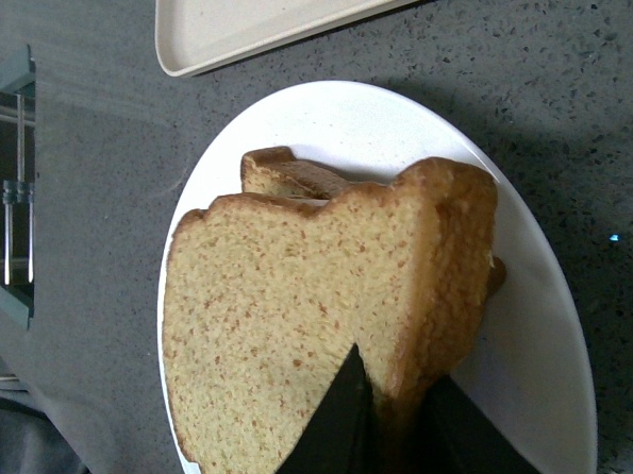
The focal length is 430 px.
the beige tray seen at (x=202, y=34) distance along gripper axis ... 22 cm.
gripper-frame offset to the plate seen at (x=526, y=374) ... Right 4 cm, down 1 cm, forward 1 cm.
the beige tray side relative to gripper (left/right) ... Left.
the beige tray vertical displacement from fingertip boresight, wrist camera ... Up 6 cm.
